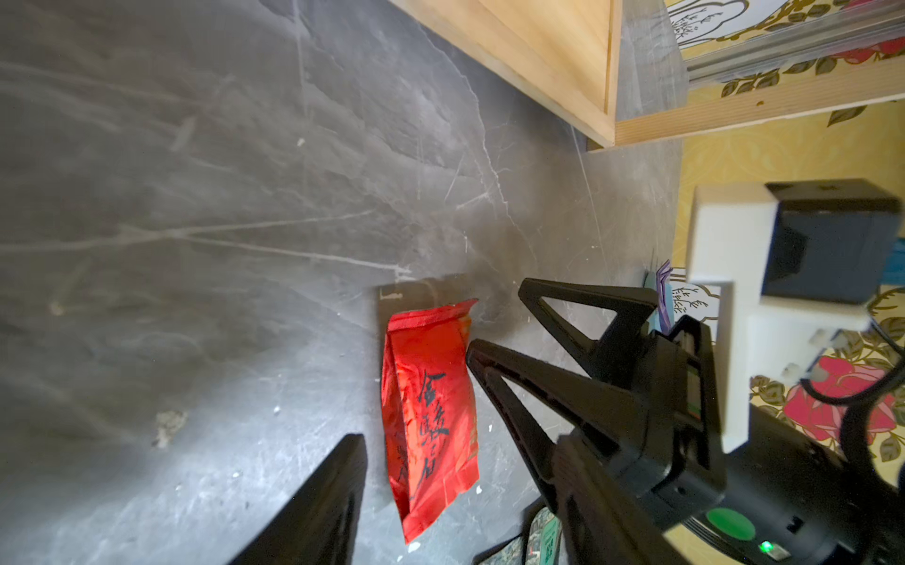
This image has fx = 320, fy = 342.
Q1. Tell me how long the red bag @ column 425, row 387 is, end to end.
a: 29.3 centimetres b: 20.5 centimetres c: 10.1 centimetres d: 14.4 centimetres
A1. c

